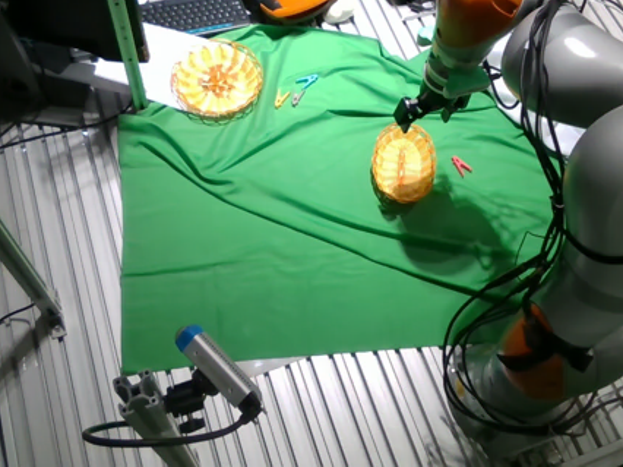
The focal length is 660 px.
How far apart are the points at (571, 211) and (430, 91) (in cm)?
47.8
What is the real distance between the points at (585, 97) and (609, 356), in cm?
39.1
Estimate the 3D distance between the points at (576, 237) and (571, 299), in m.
0.11
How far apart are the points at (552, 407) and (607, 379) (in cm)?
8.9
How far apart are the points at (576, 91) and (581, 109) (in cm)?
2.6
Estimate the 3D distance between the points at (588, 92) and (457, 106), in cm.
49.2
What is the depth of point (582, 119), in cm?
84.4
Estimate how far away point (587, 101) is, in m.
0.82
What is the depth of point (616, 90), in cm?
80.3
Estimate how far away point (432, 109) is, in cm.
124.5
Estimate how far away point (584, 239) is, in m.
0.79
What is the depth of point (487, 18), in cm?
97.1
